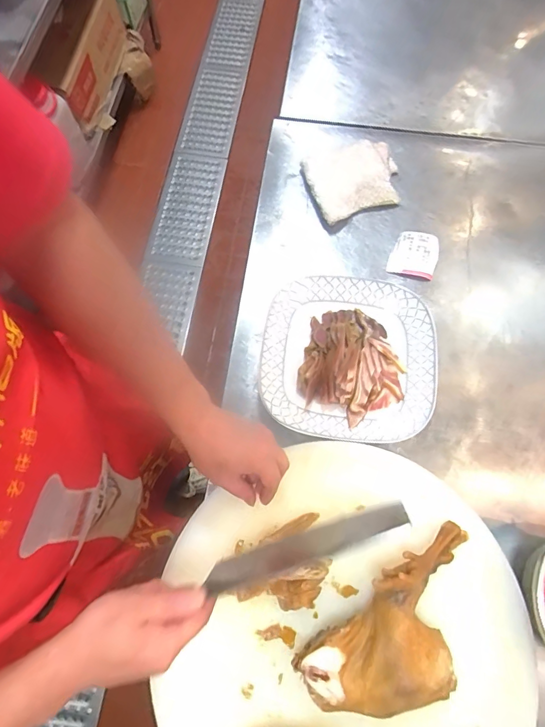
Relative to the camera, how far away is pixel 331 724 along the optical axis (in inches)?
16.68

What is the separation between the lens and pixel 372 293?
2.042ft

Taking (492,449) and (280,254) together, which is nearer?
(492,449)

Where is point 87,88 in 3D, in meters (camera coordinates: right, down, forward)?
(-0.753, -1.119, 1.601)

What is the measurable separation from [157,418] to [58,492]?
0.249 metres

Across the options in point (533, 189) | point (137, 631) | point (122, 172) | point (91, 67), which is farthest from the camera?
point (122, 172)

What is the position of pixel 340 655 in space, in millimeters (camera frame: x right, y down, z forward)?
(69, 297, 400)

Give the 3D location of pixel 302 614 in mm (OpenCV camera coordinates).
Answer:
(34, 289, 454)

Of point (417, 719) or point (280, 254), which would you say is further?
point (280, 254)

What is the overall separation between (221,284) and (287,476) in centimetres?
114.8

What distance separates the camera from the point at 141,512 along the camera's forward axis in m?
0.676

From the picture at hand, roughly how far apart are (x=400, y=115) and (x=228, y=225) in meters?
0.921

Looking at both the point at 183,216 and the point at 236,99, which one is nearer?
the point at 183,216

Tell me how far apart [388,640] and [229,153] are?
1.956 metres

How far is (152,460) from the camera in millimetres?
629

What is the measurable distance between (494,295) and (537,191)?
341 mm

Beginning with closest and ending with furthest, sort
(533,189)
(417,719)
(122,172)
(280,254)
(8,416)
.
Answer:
(8,416), (417,719), (280,254), (533,189), (122,172)

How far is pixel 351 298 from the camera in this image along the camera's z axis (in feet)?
2.058

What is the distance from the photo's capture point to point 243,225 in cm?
161.3

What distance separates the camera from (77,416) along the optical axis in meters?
0.350

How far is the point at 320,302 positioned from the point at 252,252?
0.502 feet

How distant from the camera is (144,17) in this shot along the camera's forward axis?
79.05 inches

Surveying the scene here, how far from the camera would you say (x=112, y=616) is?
32.5cm
